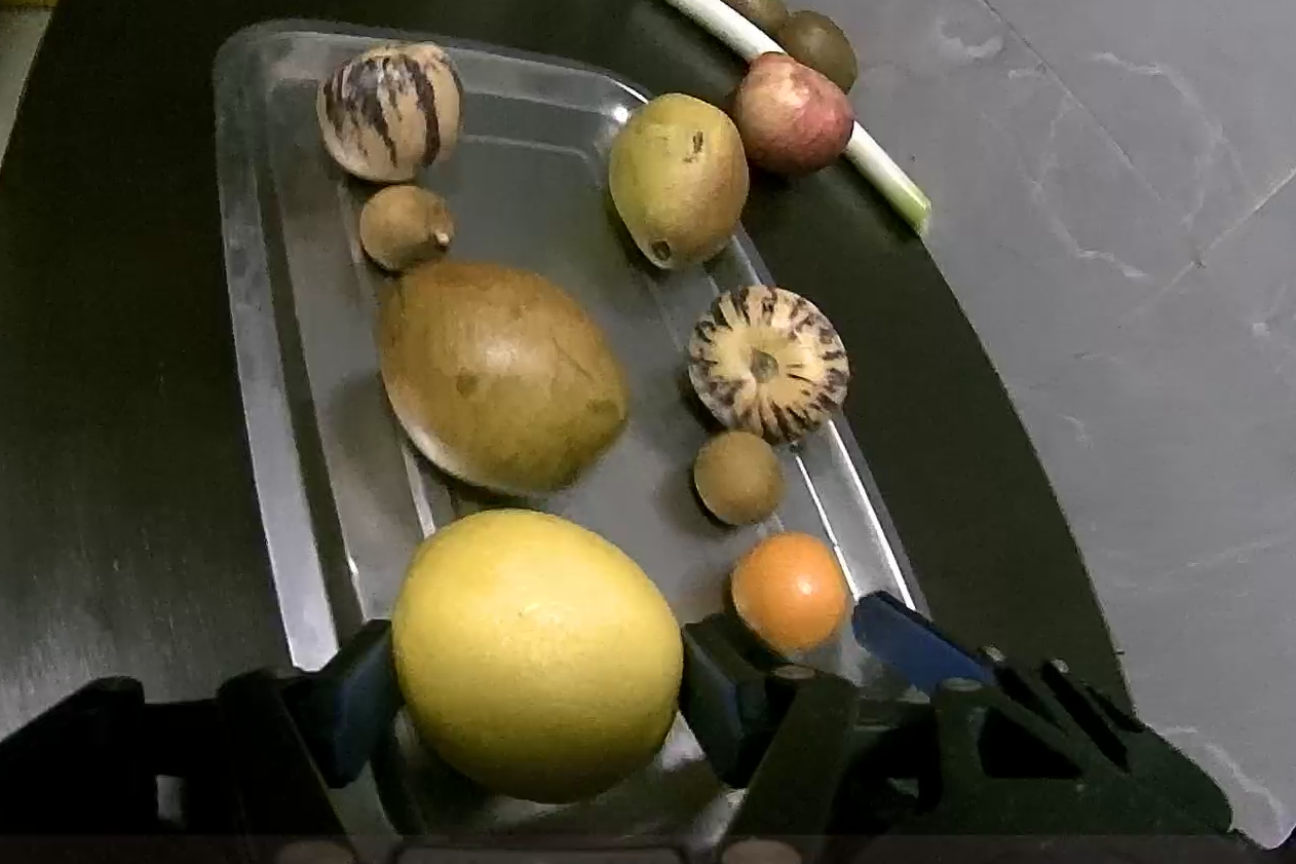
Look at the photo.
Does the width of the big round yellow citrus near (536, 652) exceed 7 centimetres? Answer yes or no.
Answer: No.
